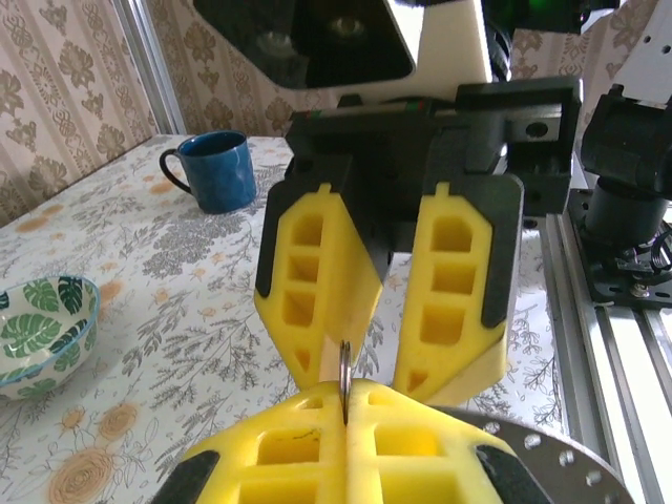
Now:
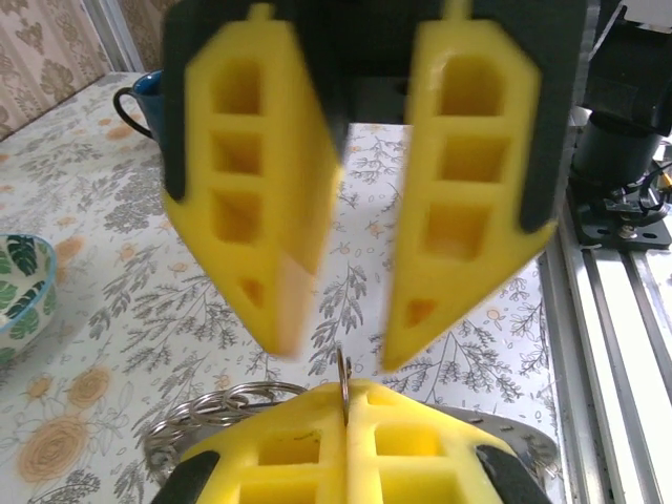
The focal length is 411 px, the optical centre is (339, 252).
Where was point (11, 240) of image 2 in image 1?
[61, 281]
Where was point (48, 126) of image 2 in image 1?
[99, 181]
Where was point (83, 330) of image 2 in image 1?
[116, 366]
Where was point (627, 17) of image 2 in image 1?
[625, 94]
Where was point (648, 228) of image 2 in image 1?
[660, 287]
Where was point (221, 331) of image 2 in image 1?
[243, 373]
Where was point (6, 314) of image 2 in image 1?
[49, 349]
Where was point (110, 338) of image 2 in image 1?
[141, 375]
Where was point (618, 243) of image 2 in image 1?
[631, 301]
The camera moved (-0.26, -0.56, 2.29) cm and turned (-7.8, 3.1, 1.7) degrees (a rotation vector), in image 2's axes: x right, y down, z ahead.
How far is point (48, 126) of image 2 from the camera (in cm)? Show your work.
Match in image 1: (99, 181)
Lens distortion: small
Without the rotation = (99, 181) rotated by (7.8, -3.1, -1.7) degrees = (56, 126)
Disparity in x = 56 − 48 = 8 px, too small to triangulate
Depth by eye ≈ 60.8 cm
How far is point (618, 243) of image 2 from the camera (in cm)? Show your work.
Match in image 1: (631, 301)
Lens distortion: small
Without the rotation = (631, 301) rotated by (7.8, -3.1, -1.7) degrees = (598, 236)
Disparity in x = 598 − 618 = -20 px
Pixels from centre = 598 − 339 = 259 px
Depth = (focal length × move right − pixels from centre × move ahead) / disparity = (411 × (-0.26) − 259 × 2.29) / (-20) = (-106.86 − 593.11) / (-20) = -699.97 / (-20) = 35.0 cm
